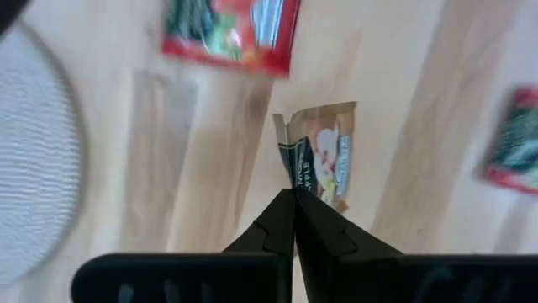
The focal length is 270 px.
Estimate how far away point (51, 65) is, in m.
0.156
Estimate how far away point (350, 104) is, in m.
0.171
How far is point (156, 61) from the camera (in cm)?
16.2
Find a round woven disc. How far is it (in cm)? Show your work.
Position in the image: (39, 140)
Endpoints: (40, 48), (40, 261)
Size in pixels = 261 - 48 = 213 px
Actual size ≈ 13.1 cm
Depth = focal length · actual size / size in pixels = 270 · 13.1 / 213 = 16.6 cm
